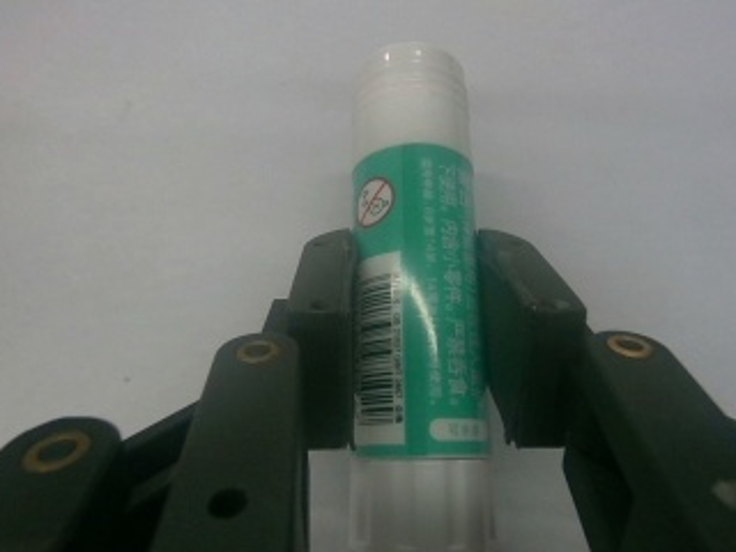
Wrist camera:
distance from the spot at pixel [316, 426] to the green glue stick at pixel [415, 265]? about 3.4 cm
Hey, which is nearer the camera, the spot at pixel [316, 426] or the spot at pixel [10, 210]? the spot at pixel [316, 426]
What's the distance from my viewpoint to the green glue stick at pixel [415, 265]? about 9.4 cm
